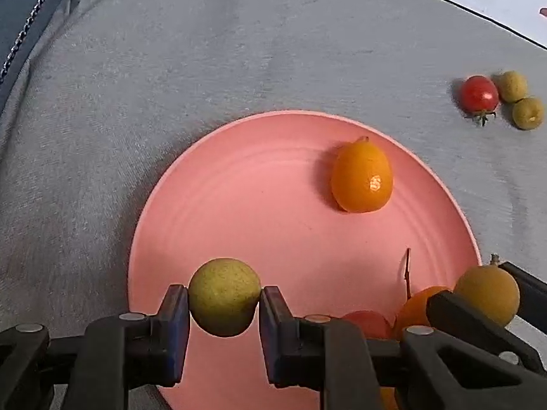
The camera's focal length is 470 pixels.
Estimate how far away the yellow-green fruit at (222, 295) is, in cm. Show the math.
Physical span: about 2.4 cm
Endpoints: (211, 334), (233, 259)
Apparent span = sqrt((233 - 211)^2 + (334 - 259)^2) = 78 px
Depth = focal length * physical span / apparent span = 470 * 2.4 / 78 = 14.5 cm
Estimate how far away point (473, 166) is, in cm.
30.6
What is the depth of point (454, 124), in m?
0.321
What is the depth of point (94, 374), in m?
0.076
